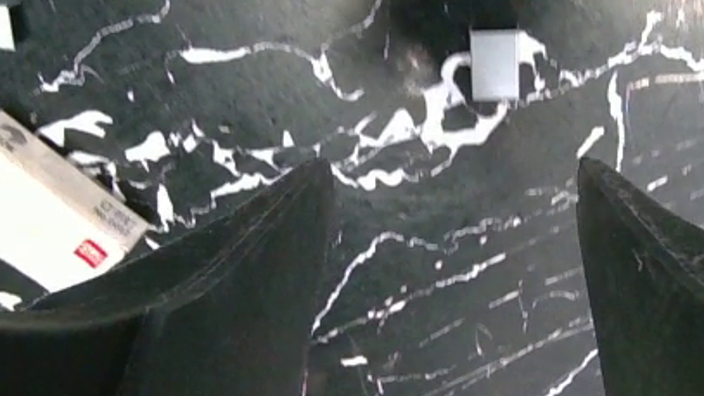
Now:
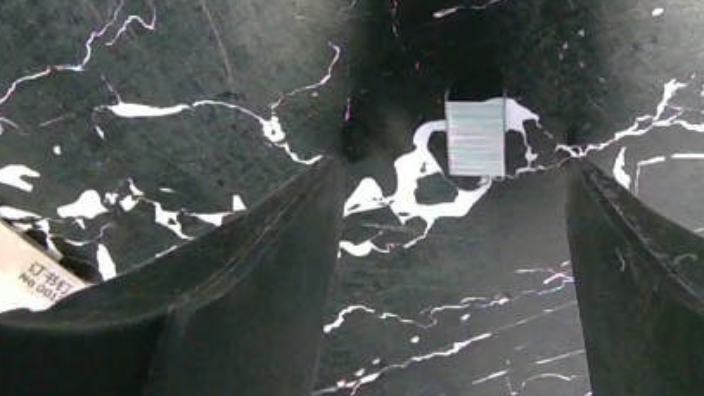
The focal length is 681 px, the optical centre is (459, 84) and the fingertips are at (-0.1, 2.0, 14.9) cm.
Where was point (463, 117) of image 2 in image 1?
[484, 51]
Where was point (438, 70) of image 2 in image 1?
[463, 10]
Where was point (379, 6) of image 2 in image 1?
out of view
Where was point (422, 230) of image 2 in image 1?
[447, 158]
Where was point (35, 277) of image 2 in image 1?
[106, 212]
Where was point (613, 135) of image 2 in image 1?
[606, 62]
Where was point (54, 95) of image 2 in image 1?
[133, 45]
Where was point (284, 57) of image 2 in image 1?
[335, 3]
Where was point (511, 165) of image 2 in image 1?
[523, 92]
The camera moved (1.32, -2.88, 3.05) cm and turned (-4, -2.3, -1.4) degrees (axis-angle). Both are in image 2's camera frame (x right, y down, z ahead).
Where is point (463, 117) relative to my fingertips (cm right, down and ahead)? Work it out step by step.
Match in image 1: (484, 51)
Lens distortion: small
With the camera's turn undone = (484, 51) rotated by (4, 2.3, 1.4) degrees = (513, 4)
Disparity in y = 4 - 117 = -113 px
Pixels from centre = 4 - 84 = -80 px
Depth = (focal length × move down - pixels from centre × move ahead) / disparity = (681 × (-2.88) - (-80) × 3.05) / (-113) = (-1961.28 - (-244)) / (-113) = -1717.28 / (-113) = 15.2 cm
Right of the camera = (x - centre x) × depth / focal length = (463 - 459) × 15.2 / 681 = 0.1 cm
Down from the camera = (y - centre y) × depth / focal length = (117 - 84) × 15.2 / 681 = 0.7 cm
From the fingertips = (right, down, depth) - fingertips = (0.1, 0.7, 15.2) - (-0.1, 2.0, 14.9) = (0.2, -1.3, 0.3) cm
If I closed now, would that point be between the fingertips? maybe
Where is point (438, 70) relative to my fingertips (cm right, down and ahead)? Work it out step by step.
Match in image 1: (463, 10)
Lens distortion: small
With the camera's turn undone = (463, 10) rotated by (4, 2.3, 1.4) degrees = (493, -38)
Disparity in y = -38 - 70 = -108 px
Pixels from centre = -38 - 84 = -122 px
Depth = (focal length × move down - pixels from centre × move ahead) / disparity = (681 × (-2.88) - (-122) × 3.05) / (-108) = (-1961.28 - (-372.1)) / (-108) = -1589.18 / (-108) = 14.7 cm
Right of the camera = (x - centre x) × depth / focal length = (438 - 459) × 14.7 / 681 = -0.5 cm
Down from the camera = (y - centre y) × depth / focal length = (70 - 84) × 14.7 / 681 = -0.3 cm
From the fingertips = (right, down, depth) - fingertips = (-0.5, -0.3, 14.7) - (-0.1, 2.0, 14.9) = (-0.4, -2.3, -0.2) cm
If I closed now, would that point be between the fingertips? no
